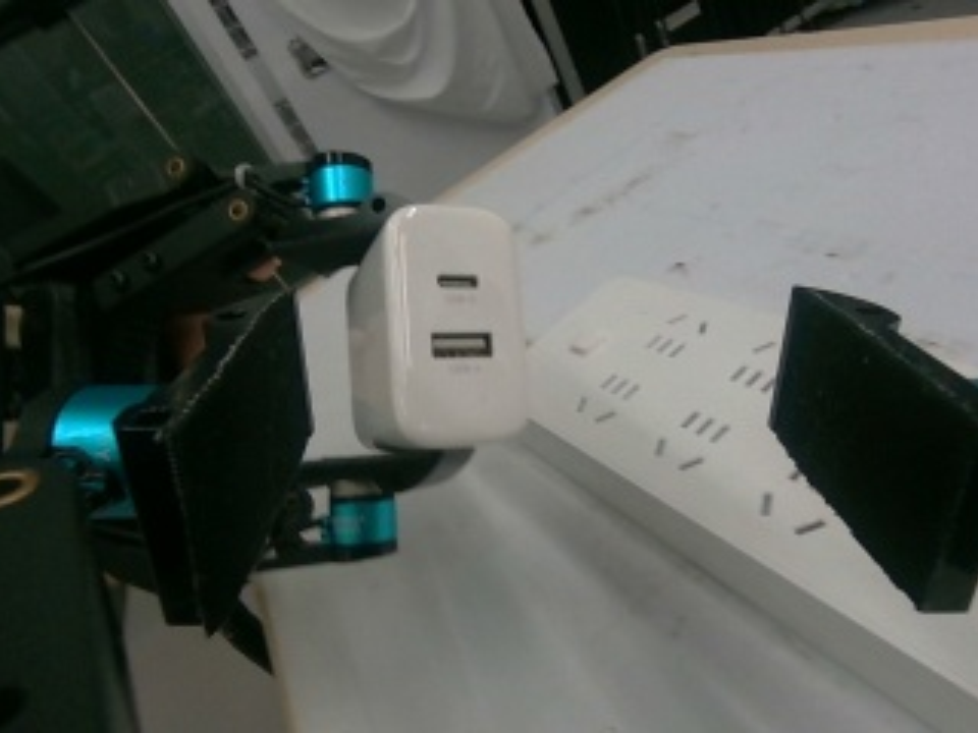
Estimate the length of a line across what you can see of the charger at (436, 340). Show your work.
Actual span: about 4.9 cm
Opposite edges: (429, 205), (442, 446)
Span in pixels = sqrt((442 - 429)^2 + (446 - 205)^2) = 241 px
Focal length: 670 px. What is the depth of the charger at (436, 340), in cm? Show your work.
Distance from the camera = focal length * actual span / span in pixels = 670 * 4.9 / 241 = 13.6 cm
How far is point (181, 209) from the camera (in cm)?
16.6
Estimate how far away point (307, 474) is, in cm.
14.7
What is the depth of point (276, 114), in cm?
151.8
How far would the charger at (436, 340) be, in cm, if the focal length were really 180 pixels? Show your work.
Distance from the camera = focal length * actual span / span in pixels = 180 * 4.9 / 241 = 3.7 cm
